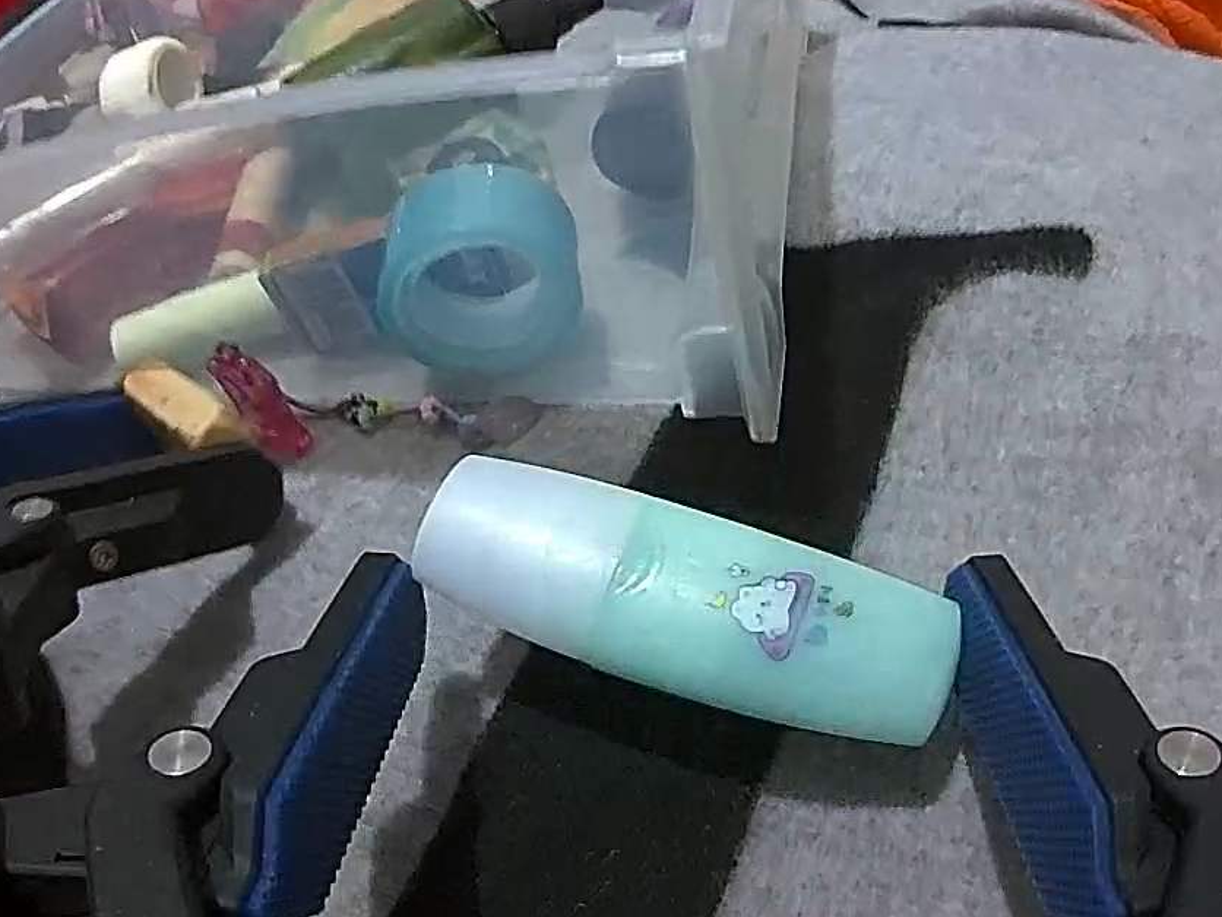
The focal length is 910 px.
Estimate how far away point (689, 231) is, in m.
0.131
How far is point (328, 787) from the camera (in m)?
0.078
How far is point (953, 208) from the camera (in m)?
0.185
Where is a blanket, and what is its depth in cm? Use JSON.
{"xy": [1206, 399], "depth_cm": 14.2}
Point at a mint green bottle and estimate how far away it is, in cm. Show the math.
Location: (695, 619)
Edge pixels: (660, 690), (714, 516)
Apparent size = √((714 − 660)² + (690 − 516)²) = 182 px
Actual size ≈ 2.3 cm
Depth = focal length × actual size ÷ apparent size = 910 × 2.3 ÷ 182 = 11.5 cm
